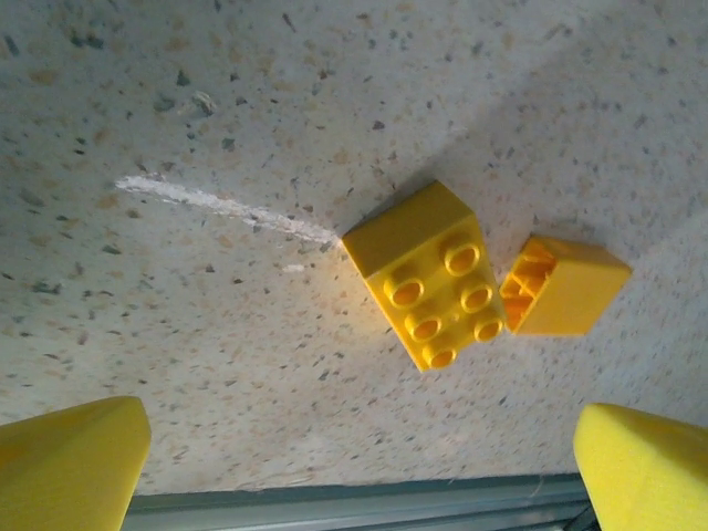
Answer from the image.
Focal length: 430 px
Which piece, left or right, would the smaller brick at column 564, row 285 land in if the picture were sliced top to bottom at a point between the smaller brick at column 564, row 285 and the six-stud brick at column 426, row 278?
right
Numbering the items starting from the image's left edge, which gets number 1, the six-stud brick at column 426, row 278 or the smaller brick at column 564, row 285?
the six-stud brick
